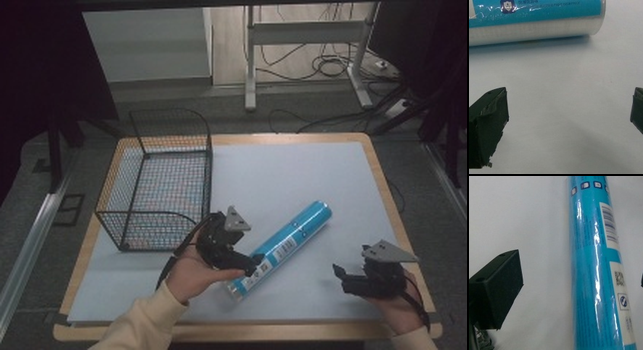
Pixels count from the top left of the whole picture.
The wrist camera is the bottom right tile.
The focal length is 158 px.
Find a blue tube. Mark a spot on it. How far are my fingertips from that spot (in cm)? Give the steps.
Where the fingertips would meet: at (578, 256), depth: about 10.8 cm
Blue tube: at (597, 270), depth: about 15.6 cm
Forward = object depth - fingertip depth = 15.6 - 10.8 = 4.8 cm
Right of the fingertips: about 2.1 cm
Down from the fingertips: about 1.2 cm
Straight-line distance = sqrt(forward^2 + right^2 + down^2) = sqrt(4.8^2 + 2.1^2 + 1.2^2) = 5.4 cm
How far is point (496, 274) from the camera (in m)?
0.074
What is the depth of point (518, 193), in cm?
26.5
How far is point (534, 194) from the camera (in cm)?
26.4
